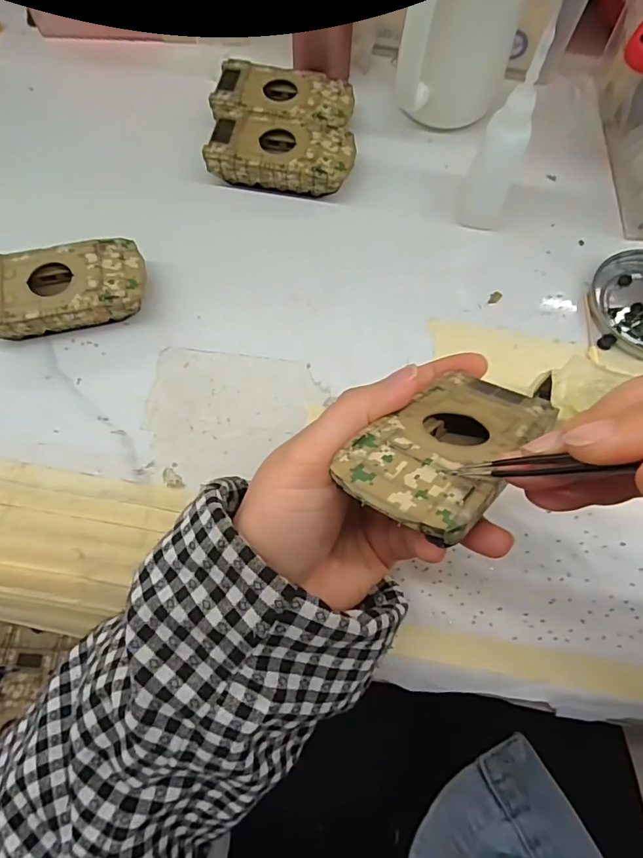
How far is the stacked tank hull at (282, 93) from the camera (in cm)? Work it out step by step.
Edges: (209, 95), (355, 104)
True size ~ 10.6 cm
Apparent size = sqrt((355 - 209)**2 + (104 - 95)**2) = 146 px
Focal length ~ 500 px
Distance from the camera = focal length * true size / apparent size = 500 * 10.6 / 146 = 36.3 cm
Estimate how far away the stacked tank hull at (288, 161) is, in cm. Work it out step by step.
Edges: (203, 145), (353, 167)
True size ~ 10.4 cm
Apparent size = sqrt((353 - 203)**2 + (167 - 145)**2) = 152 px
Distance from the camera = focal length * true size / apparent size = 500 * 10.4 / 152 = 34.2 cm
